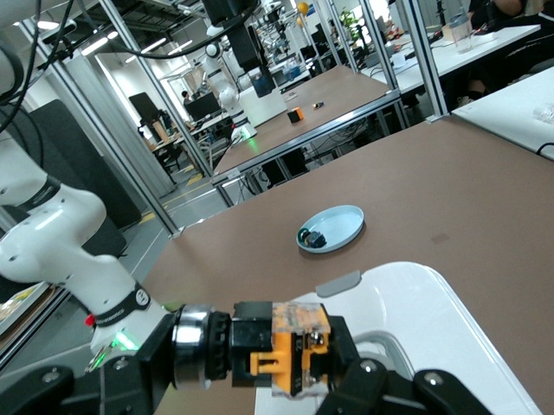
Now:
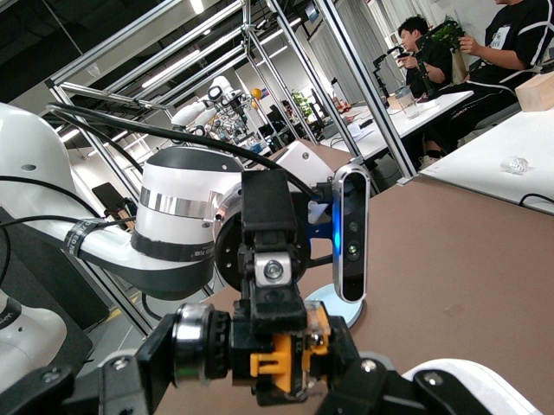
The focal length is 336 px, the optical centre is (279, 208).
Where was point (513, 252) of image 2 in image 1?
[512, 195]
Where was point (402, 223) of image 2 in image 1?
[419, 159]
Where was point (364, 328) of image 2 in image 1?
[359, 245]
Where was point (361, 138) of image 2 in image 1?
[403, 70]
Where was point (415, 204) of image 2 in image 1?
[436, 142]
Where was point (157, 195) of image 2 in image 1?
moved
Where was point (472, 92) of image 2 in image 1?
[538, 27]
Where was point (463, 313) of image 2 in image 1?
[447, 242]
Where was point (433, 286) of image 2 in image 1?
[428, 217]
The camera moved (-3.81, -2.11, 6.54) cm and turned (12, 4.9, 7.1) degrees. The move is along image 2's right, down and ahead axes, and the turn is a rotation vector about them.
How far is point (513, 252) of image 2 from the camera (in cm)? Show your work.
Match in image 1: (512, 195)
Lens distortion: small
Without the rotation = (512, 195) rotated by (-12, -4.9, -7.1) degrees = (474, 239)
Shift in x = 474 - 513 = -39 px
Pixels from centre = 474 - 279 = 195 px
Depth = (focal length * move right - pixels from centre * move ahead) / shift = (336 * (-3.81) - 195 * 6.54) / (-39) = (-1280.16 - 1275.3) / (-39) = -2555.46 / (-39) = 65.5 cm
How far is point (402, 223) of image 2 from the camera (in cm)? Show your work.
Match in image 1: (419, 159)
Lens distortion: small
Without the rotation = (419, 159) rotated by (-12, -4.9, -7.1) degrees = (382, 216)
Shift in x = 382 - 402 = -20 px
Pixels from centre = 382 - 279 = 103 px
Depth = (focal length * move right - pixels from centre * move ahead) / shift = (336 * (-3.81) - 103 * 6.54) / (-20) = (-1280.16 - 673.62) / (-20) = -1953.78 / (-20) = 97.7 cm
